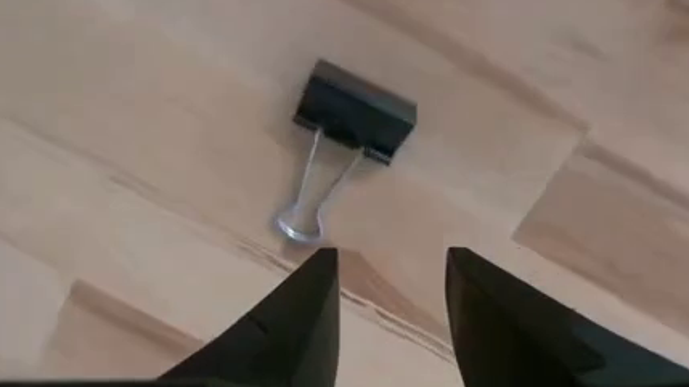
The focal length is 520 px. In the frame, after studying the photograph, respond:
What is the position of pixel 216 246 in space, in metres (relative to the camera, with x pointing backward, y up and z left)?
(-0.167, -0.017, 0.041)

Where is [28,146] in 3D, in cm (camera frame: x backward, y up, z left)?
(-15.7, 1.4, 9.6)

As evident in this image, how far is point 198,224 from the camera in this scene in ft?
0.539

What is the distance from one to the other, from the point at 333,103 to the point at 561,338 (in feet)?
0.324

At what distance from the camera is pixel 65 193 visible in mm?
162

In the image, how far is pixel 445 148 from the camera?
0.510 ft

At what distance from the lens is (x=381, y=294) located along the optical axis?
0.563ft

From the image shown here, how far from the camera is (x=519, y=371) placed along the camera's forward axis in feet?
0.231

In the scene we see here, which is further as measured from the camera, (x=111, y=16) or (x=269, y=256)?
(x=269, y=256)

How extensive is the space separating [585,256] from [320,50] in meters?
0.106

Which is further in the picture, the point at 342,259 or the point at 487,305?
the point at 342,259

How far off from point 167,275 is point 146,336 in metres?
0.025

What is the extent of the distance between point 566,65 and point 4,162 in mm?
170

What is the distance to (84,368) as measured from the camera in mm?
183

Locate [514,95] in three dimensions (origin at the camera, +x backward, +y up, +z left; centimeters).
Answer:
(-15.0, 2.9, -5.0)

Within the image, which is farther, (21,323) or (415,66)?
(21,323)

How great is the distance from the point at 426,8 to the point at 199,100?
0.229 feet

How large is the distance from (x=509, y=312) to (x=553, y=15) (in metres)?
0.101

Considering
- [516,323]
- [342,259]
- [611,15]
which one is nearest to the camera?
[516,323]

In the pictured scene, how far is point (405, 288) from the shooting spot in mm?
171

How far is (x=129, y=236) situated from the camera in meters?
0.166

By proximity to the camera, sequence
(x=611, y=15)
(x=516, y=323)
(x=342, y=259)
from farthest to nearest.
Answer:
1. (x=342, y=259)
2. (x=611, y=15)
3. (x=516, y=323)

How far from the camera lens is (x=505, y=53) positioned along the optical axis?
146 millimetres
